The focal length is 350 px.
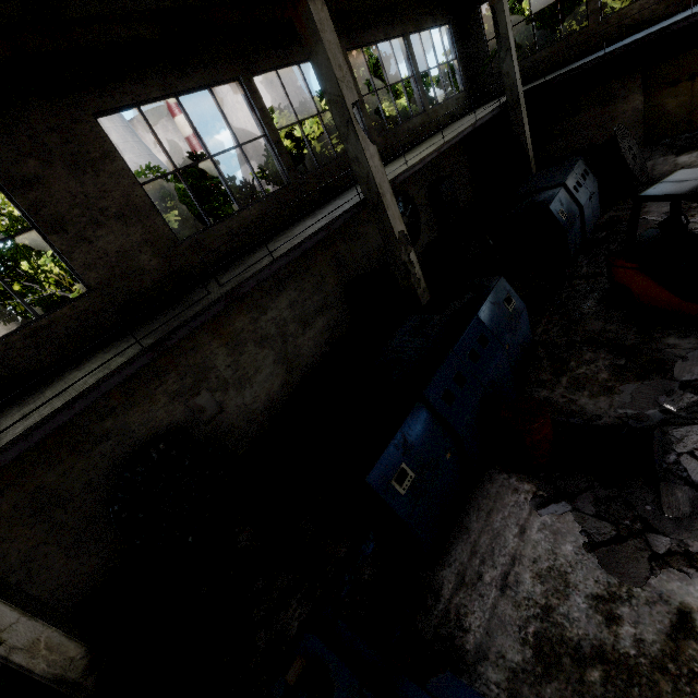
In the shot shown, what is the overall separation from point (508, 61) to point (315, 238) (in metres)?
11.9

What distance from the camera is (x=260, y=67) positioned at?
8.91m

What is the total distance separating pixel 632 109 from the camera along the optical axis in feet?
46.4

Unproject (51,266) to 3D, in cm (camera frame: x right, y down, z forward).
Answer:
(-1213, -336, 1425)

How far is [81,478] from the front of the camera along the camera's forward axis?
6.62 meters

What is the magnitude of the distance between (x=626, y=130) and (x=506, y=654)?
582 inches

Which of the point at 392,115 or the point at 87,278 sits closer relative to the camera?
the point at 87,278

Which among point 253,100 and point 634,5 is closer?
point 253,100

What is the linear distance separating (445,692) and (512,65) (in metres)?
17.3

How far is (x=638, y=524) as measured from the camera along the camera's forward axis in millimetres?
4266

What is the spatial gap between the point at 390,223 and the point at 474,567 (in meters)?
6.85

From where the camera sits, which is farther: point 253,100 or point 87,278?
point 253,100

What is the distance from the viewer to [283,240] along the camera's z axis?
26.5 feet

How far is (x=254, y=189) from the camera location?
856 inches

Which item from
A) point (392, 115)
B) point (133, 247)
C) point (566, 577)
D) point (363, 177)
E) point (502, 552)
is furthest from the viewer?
point (392, 115)

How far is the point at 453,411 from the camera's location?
5.30 meters

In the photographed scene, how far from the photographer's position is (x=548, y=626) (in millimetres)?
3891

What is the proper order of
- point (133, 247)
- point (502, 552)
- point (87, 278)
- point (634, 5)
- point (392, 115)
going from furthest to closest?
point (392, 115), point (634, 5), point (133, 247), point (87, 278), point (502, 552)

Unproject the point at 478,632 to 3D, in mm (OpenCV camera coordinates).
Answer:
(1522, 3332, 4109)

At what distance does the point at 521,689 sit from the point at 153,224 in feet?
30.4

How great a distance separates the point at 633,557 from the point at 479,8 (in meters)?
20.3

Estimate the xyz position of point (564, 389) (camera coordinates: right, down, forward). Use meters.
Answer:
(3.94, 0.75, 6.39)

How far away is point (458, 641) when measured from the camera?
411cm
